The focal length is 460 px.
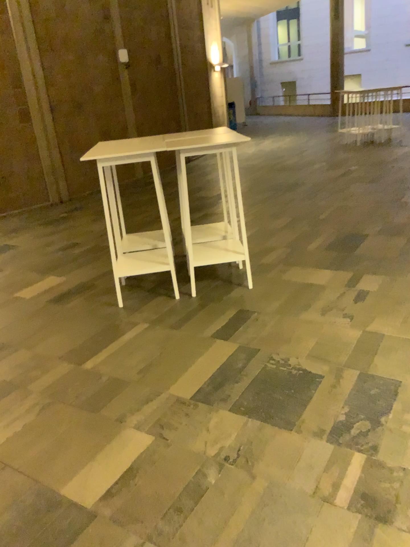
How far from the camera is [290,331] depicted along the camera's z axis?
2969 millimetres

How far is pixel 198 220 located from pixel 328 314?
199 centimetres

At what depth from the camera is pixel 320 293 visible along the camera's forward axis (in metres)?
3.44

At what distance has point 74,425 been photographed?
2312 mm

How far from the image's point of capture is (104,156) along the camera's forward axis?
3375 millimetres

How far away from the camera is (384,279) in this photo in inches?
138

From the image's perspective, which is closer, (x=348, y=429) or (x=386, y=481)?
(x=386, y=481)

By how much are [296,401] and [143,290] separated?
1.90 metres

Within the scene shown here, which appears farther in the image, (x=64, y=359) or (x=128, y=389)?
(x=64, y=359)

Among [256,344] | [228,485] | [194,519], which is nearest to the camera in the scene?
[194,519]

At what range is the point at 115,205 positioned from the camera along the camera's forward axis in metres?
3.88

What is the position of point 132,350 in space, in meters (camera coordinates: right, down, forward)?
(-0.46, 0.54, 2.95)

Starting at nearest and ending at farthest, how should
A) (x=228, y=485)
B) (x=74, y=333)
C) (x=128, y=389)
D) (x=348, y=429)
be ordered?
1. (x=228, y=485)
2. (x=348, y=429)
3. (x=128, y=389)
4. (x=74, y=333)

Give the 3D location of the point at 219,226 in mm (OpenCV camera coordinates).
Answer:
(151, -389, 4332)

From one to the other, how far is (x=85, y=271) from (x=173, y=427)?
2.53 metres

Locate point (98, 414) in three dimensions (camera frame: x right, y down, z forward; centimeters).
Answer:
(-55, 76, 237)

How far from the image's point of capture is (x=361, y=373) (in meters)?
2.46

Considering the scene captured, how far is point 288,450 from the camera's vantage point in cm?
200

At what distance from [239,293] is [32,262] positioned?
243 centimetres

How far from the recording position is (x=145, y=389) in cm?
255

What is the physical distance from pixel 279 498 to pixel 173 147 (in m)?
2.41

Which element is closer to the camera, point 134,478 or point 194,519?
point 194,519

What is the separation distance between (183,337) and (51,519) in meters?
1.42
